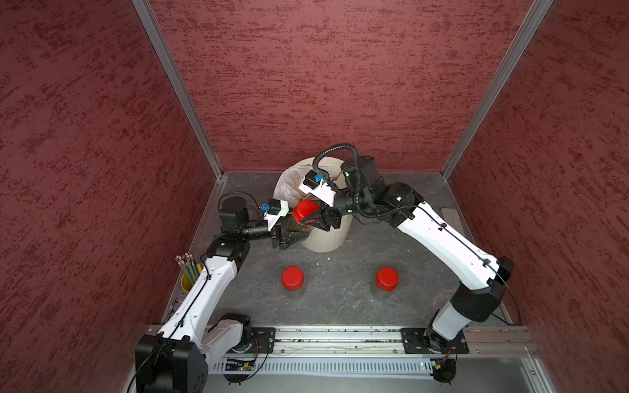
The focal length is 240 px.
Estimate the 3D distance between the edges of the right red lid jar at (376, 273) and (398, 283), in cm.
7.3
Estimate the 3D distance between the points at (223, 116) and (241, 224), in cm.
63.3
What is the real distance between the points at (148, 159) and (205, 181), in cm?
39.2
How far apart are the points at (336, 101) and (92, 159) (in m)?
0.778
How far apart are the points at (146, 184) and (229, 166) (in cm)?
51.5
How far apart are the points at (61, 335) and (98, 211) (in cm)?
27.7
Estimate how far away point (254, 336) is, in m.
0.761
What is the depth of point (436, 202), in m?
1.123
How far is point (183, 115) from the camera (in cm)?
96.8
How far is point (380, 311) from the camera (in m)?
0.818
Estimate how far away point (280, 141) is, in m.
1.124
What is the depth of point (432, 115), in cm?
101.0
